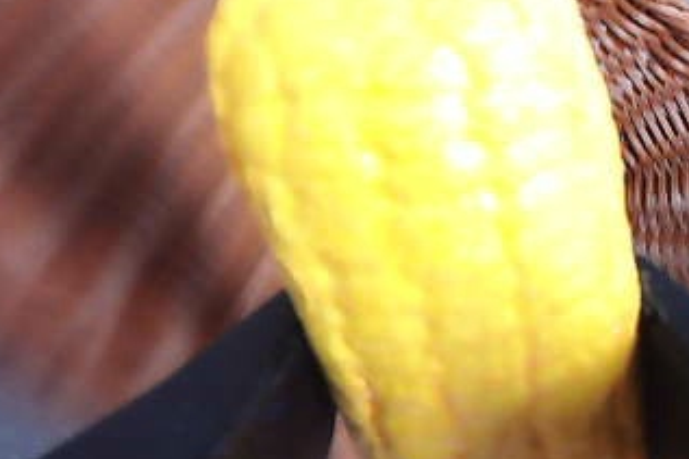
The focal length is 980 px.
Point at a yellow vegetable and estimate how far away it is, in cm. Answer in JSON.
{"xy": [433, 222], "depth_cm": 11.8}
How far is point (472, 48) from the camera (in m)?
0.114
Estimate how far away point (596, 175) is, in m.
0.128
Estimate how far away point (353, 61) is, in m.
0.112
